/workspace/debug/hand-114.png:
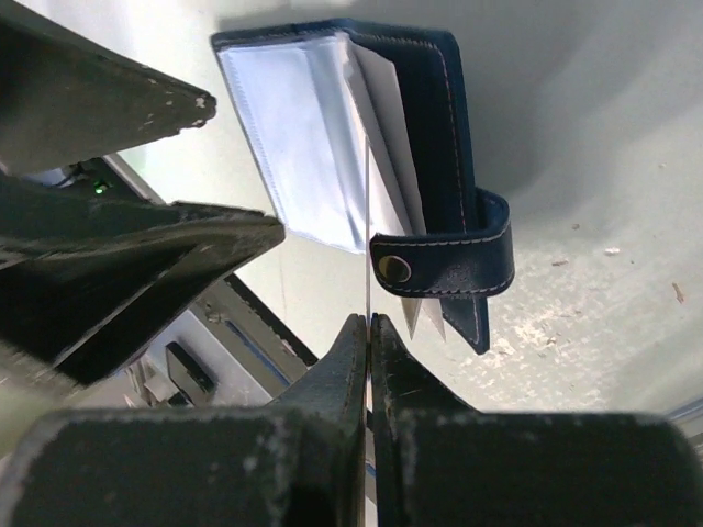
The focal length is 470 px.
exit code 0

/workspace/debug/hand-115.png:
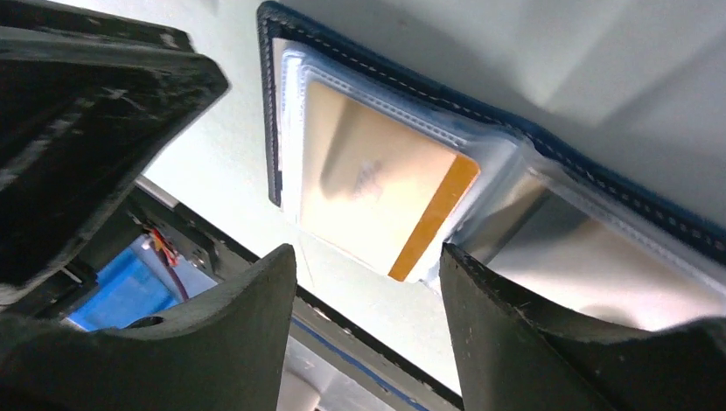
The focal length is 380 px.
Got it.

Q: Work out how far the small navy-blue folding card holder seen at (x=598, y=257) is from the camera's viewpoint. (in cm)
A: approx. 11.1 cm
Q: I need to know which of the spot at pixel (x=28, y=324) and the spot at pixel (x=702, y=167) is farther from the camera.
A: the spot at pixel (x=702, y=167)
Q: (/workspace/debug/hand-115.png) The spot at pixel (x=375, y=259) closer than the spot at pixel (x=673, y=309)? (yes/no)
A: no
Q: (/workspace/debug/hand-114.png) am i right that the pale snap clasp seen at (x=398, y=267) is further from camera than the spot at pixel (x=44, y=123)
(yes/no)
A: no
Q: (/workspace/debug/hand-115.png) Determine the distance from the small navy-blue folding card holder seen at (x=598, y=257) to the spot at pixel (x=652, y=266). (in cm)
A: approx. 1.3 cm
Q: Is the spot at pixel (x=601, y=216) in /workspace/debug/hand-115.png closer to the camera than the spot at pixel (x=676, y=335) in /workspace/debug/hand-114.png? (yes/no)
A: yes
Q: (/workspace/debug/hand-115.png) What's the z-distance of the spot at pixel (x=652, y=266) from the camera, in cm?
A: approx. 10.4 cm
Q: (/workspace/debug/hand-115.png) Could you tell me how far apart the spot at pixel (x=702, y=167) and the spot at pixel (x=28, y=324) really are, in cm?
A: approx. 12.0 cm
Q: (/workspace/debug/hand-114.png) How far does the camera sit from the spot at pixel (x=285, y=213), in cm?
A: approx. 24.7 cm
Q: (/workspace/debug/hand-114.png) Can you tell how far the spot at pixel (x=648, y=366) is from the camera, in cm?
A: approx. 16.3 cm
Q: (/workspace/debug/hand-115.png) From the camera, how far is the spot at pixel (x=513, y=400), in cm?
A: approx. 7.3 cm
